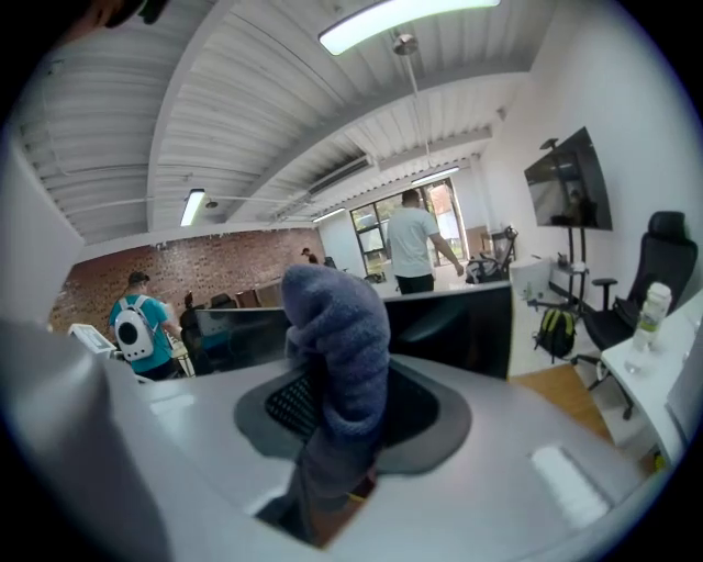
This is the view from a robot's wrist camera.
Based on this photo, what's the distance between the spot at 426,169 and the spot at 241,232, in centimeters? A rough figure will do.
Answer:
509 centimeters
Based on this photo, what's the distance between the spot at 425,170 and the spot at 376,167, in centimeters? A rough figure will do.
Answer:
222 centimeters
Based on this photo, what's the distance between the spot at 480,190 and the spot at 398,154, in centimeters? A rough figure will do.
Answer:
227 centimeters
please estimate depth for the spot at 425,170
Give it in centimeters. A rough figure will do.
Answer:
387 centimeters
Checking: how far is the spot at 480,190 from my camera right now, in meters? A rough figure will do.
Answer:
3.20 meters
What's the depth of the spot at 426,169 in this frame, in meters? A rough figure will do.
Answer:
3.84 meters
